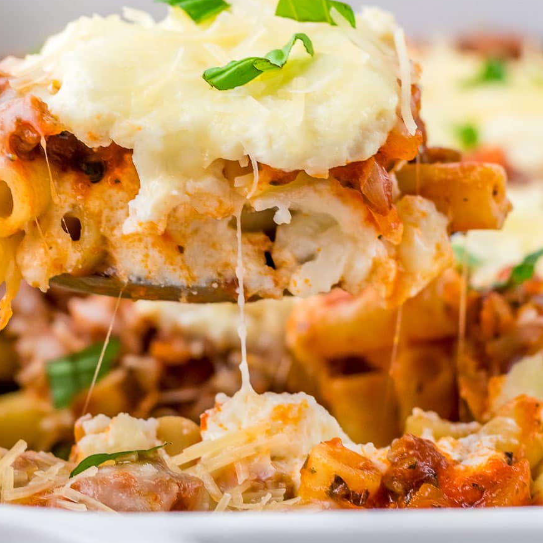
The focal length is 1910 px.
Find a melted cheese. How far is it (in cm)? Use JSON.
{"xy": [208, 120], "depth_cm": 29.2}
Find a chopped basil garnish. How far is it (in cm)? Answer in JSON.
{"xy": [253, 65], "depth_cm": 29.7}
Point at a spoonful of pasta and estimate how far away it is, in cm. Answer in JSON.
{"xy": [181, 160], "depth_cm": 29.5}
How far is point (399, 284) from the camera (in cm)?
31.5
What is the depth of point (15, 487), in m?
0.297
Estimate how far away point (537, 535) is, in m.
0.259
